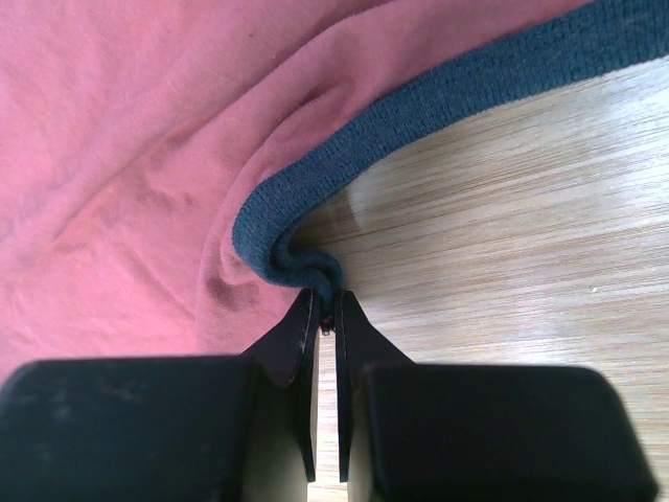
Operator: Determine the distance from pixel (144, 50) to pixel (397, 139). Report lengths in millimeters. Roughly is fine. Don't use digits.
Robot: Eighty-six millimetres
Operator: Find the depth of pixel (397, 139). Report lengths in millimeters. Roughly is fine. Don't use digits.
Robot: One hundred twelve millimetres
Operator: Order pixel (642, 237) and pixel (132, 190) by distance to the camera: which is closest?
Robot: Pixel (642, 237)
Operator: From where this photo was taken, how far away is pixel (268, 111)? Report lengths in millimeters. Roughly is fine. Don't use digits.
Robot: One hundred twenty-four millimetres
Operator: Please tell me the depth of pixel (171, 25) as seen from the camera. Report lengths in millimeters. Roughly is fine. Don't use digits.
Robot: One hundred twenty-one millimetres
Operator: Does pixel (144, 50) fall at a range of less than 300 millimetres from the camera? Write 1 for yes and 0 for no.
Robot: 1
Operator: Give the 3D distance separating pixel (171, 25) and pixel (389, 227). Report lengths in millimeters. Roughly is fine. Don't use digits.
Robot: Ninety millimetres
